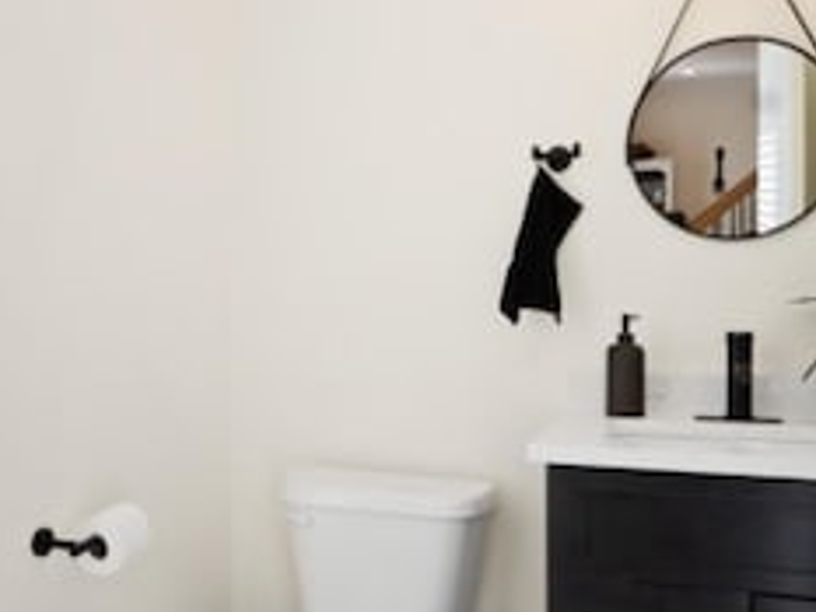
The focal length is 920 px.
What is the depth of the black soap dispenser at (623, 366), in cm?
191.8
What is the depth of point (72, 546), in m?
1.626
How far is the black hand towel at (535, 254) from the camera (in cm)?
204.5
